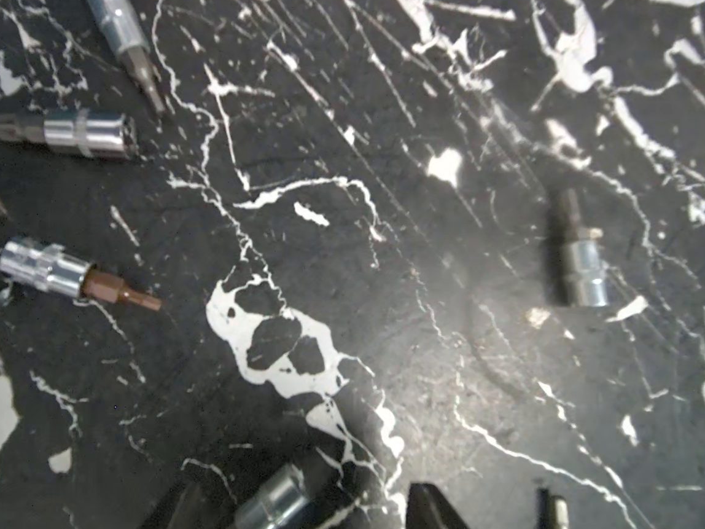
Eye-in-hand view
Operator: What depth does the camera see the surface at x=371, y=344 at? Round it.
Robot: 12 cm
Operator: What distance is the surface at x=101, y=119 from the camera at? Round it.
Robot: 10 cm
Operator: camera-to-surface at x=690, y=271 minus camera-to-surface at x=166, y=407? Round it.
Robot: 4 cm
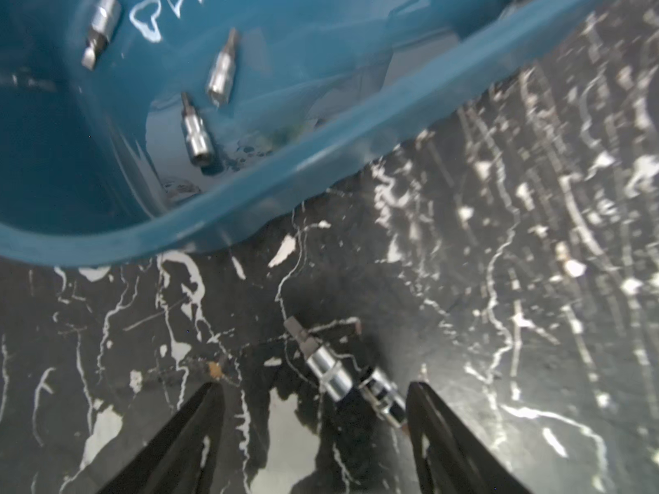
Operator: What depth does the camera see the surface at x=225, y=290 at? Round it.
Robot: 12 cm
Operator: What distance is the black marble tabletop seen at x=486, y=299 from the camera at? Round it.
Robot: 12 cm
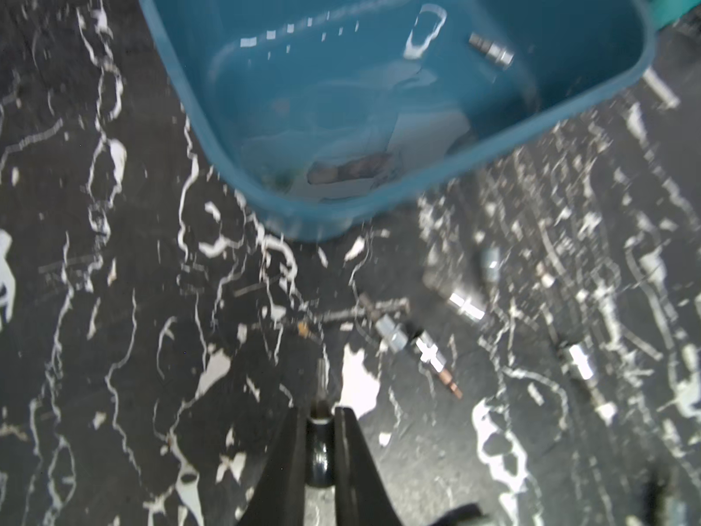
Operator: What depth does the camera see the surface at x=342, y=304 at? Round it.
Robot: 17 cm
Operator: What distance is the storage box seen at x=549, y=114 from the camera at? Round it.
Robot: 14 cm
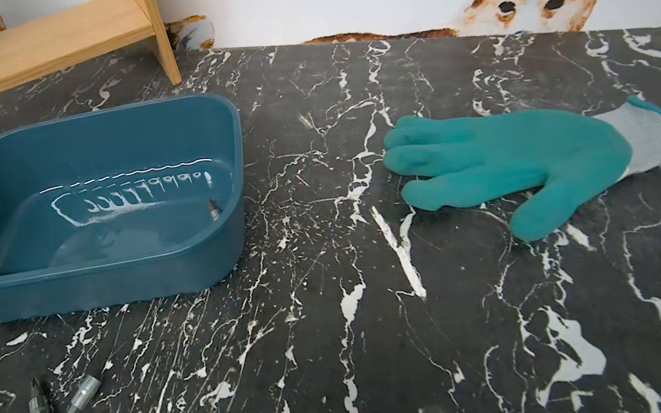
Operator: What depth does the camera see the surface at x=537, y=367 at? Round it.
Robot: 23 cm
Operator: What distance is the black marble-patterned desktop seen at x=496, y=336 from the camera at? Round it.
Robot: 24 cm
